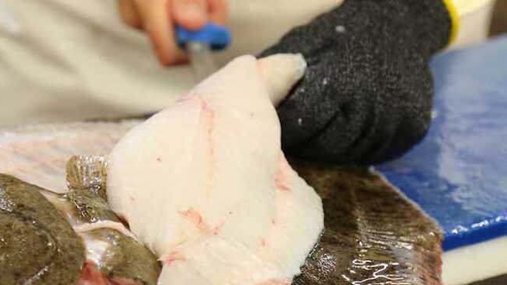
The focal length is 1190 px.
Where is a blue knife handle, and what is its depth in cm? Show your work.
Pixel: (205, 36)
Opposite edges: (176, 35), (230, 37)
Size in pixels = √((230 − 176)² + (37 − 35)²) = 54 px
True size ≈ 4.9 cm
Depth = focal length × true size / size in pixels = 1190 × 4.9 / 54 = 108.0 cm
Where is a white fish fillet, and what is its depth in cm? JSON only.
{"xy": [219, 192], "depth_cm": 85.1}
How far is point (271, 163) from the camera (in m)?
0.898
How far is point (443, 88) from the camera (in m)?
1.187
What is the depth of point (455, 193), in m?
0.972
